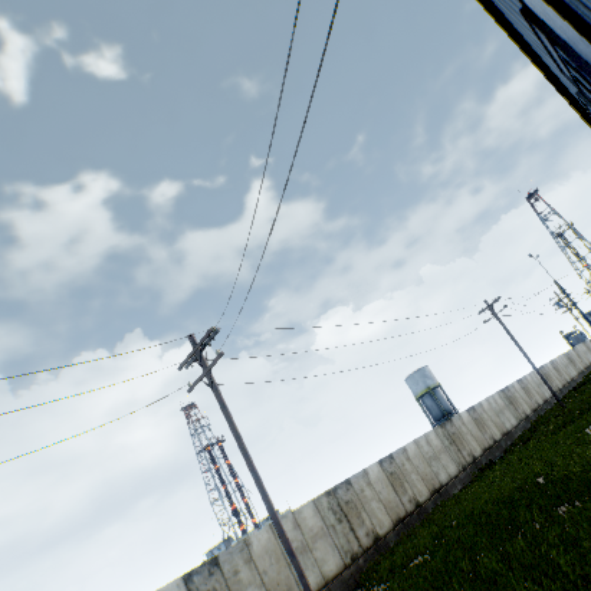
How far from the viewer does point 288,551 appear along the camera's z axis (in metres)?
12.8

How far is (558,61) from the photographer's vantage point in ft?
44.7

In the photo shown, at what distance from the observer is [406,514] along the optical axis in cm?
2180

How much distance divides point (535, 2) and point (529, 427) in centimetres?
3241

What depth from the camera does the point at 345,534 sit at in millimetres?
19303

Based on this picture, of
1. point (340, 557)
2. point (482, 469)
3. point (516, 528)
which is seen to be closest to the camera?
point (516, 528)

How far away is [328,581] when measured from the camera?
17566 millimetres

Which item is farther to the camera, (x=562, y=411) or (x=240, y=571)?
(x=562, y=411)

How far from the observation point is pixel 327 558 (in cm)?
1814

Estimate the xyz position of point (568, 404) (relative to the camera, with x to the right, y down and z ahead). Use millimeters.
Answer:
(19911, 7952, 30765)

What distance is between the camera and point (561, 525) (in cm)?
923

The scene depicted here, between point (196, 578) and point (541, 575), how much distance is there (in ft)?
38.5

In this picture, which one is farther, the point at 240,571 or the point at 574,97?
the point at 574,97

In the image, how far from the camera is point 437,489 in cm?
2412

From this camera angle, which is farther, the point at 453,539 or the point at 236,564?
the point at 236,564

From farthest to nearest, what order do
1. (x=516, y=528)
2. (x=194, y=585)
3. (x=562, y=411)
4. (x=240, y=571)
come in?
(x=562, y=411)
(x=240, y=571)
(x=194, y=585)
(x=516, y=528)

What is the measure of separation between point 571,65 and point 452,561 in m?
14.2

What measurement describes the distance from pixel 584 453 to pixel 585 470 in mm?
1768

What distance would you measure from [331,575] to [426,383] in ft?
162

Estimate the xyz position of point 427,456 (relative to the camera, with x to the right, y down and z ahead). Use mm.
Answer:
(7713, 9214, 25386)

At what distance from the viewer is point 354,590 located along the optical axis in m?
18.3

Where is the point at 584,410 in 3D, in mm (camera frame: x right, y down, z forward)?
(16139, 6418, 23462)

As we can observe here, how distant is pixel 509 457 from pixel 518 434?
404 inches
